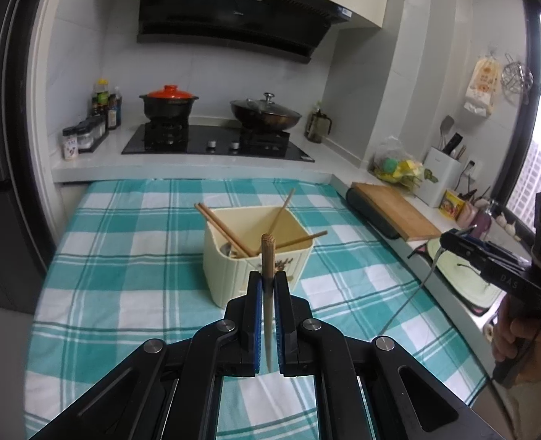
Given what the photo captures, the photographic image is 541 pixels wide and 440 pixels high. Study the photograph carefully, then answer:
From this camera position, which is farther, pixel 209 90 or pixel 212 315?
pixel 209 90

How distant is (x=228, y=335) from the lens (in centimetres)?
7.5

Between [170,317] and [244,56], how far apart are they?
3.905 feet

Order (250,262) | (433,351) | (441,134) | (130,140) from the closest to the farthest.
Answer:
(250,262) < (433,351) < (130,140) < (441,134)

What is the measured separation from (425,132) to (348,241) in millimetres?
697

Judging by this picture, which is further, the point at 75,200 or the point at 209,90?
the point at 209,90

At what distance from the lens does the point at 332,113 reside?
1.182 m

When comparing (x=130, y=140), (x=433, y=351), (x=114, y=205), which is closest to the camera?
(x=433, y=351)

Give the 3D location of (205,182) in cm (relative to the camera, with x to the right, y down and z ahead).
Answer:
(-20.1, -11.8, 71.0)

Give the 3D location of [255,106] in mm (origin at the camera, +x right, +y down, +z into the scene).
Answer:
(-58, -442, 842)

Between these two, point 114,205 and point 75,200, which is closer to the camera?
point 114,205

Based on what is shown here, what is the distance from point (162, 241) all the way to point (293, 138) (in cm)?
96.9

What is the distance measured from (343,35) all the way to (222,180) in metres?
1.097

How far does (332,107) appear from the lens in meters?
1.181

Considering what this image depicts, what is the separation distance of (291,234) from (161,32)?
1.037 metres

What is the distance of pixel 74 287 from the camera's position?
0.303 m

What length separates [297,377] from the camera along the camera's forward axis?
29.4cm

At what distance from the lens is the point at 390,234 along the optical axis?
60.9 centimetres

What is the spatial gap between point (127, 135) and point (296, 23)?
0.906m

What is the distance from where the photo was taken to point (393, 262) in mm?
584

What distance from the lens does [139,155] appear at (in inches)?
26.40

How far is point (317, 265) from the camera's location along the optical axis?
0.514m

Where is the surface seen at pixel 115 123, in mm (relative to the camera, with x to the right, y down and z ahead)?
(-717, -448, 852)
